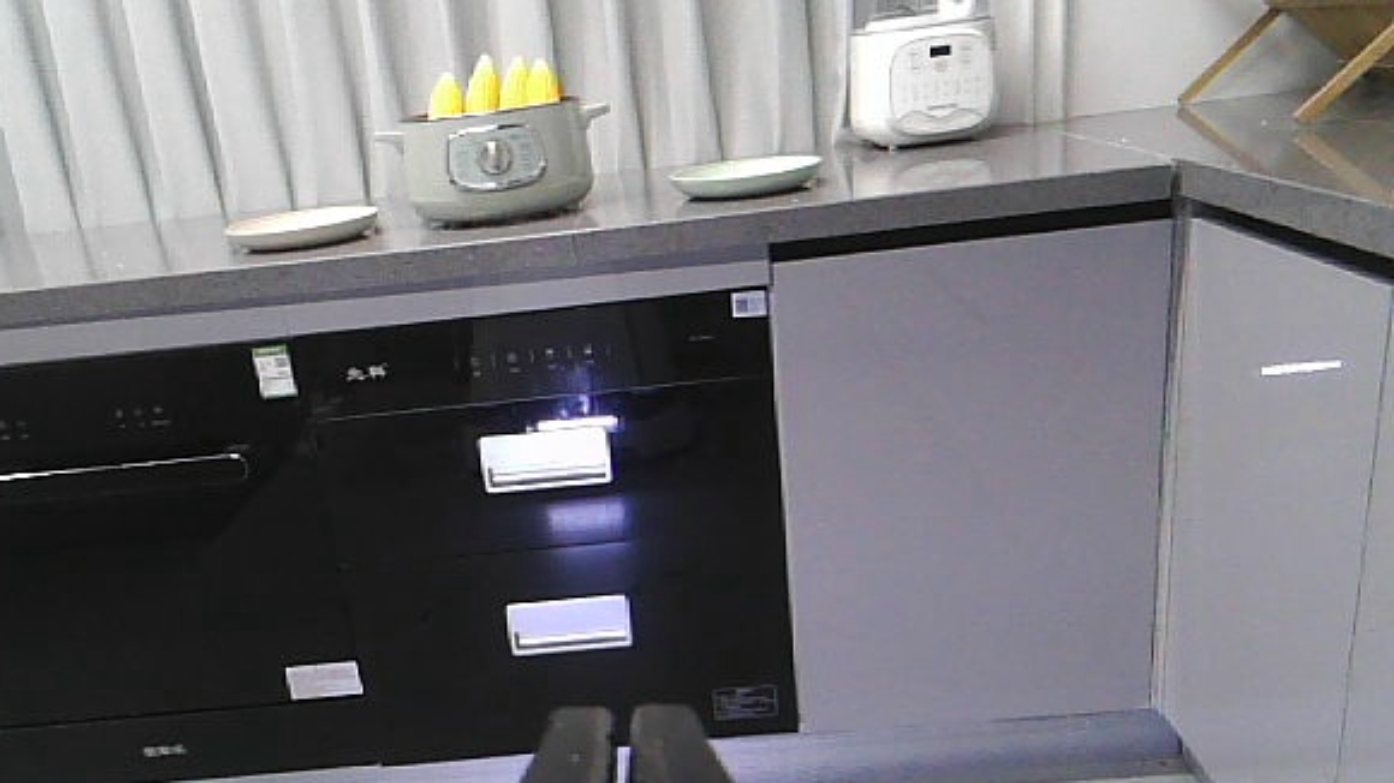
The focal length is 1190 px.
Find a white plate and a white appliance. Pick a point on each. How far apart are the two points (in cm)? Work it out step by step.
White plate: at (724, 186), depth ≈ 145.3 cm
White appliance: at (921, 42), depth ≈ 168.6 cm
Offset in the image plane ≈ 39.7 cm
Depth offset = 168.6 - 145.3 = 23.3 cm
Total distance = sqrt(offset in the image plane^2 + depth offset^2) = sqrt(39.7^2 + 23.3^2) = 46.0 cm
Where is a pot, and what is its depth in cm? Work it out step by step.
Location: (515, 162)
Opposite edges: (491, 114), (504, 216)
Span in the image = sqrt((504 - 491)^2 + (216 - 114)^2) = 103 px
Physical span ≈ 12.0 cm
Distance from the camera = focal length * physical span / span in the image = 1190 * 12.0 / 103 = 138.6 cm
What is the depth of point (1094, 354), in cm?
141.7
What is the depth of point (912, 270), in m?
1.387
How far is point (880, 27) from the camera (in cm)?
171.2
